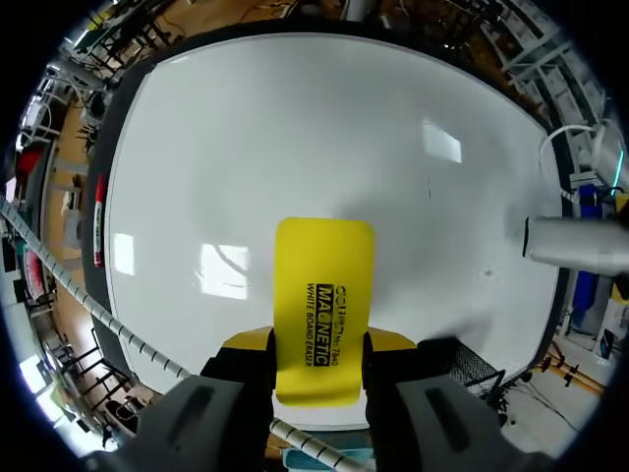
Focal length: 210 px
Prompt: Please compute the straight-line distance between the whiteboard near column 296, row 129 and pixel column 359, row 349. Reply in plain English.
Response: The distance of the whiteboard near column 296, row 129 from pixel column 359, row 349 is about 20 cm.

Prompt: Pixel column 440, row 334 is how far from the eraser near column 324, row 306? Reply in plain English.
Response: distance from the eraser near column 324, row 306 to pixel column 440, row 334 is roughly 21 cm

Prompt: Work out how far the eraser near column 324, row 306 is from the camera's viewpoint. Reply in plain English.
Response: From the lens, the eraser near column 324, row 306 is about 9 cm away.

